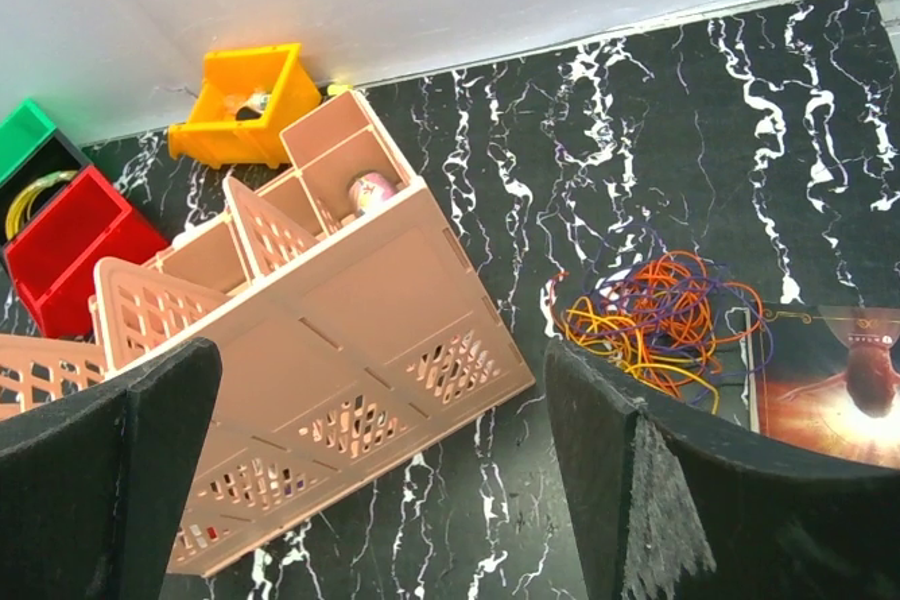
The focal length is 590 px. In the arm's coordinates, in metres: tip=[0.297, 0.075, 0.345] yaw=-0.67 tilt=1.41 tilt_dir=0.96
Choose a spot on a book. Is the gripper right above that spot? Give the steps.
Book: pixel (865, 383)
Where the gripper would land: (563, 521)
Error right in the picture: about 0.209 m
Error up in the picture: about 0.070 m
Picture right, in the arm's axes = (cos(yaw), sin(yaw)) = (cos(-0.67), sin(-0.67)) = (0.784, -0.621)
Picture up, in the arm's axes = (-sin(yaw), cos(yaw)) = (0.621, 0.784)
Move = error right * picture right + error up * picture up = 0.209 * (0.784, -0.621) + 0.070 * (0.621, 0.784) = (0.207, -0.075) m
New position = tip + move = (0.297, 0.075) + (0.207, -0.075) = (0.504, 0.000) m
Distance to move = sqrt(0.207^2 + (-0.075)^2) = 0.220 m
Lined up (within 0.02 m)? 0.220 >= 0.02, so no
